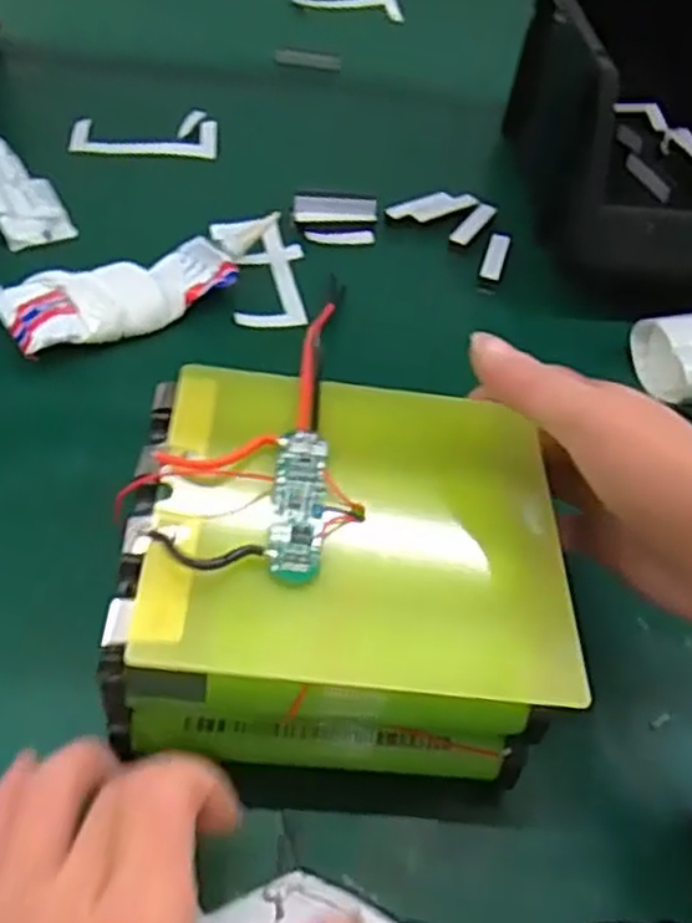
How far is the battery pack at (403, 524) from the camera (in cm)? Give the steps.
Edge pixels: (336, 289), (336, 769)
Physical size ≈ 17.7 cm
Size in the image = 769 − 289 = 480 px
Focal length ≈ 890 px
Distance from the camera = focal length × physical size ÷ size in the image = 890 × 17.7 ÷ 480 = 32.8 cm
